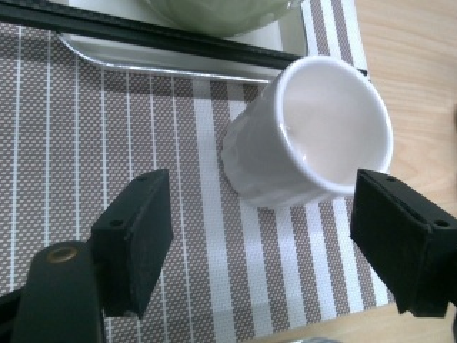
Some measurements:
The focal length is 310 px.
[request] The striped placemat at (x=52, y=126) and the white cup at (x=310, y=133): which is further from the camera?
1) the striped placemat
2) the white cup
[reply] 2)
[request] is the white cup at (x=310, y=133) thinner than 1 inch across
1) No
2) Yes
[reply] 1)
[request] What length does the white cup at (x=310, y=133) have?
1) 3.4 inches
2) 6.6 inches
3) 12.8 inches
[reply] 1)
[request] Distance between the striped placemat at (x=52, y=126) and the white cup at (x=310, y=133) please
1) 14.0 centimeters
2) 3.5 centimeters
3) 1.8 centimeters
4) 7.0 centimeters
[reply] 1)
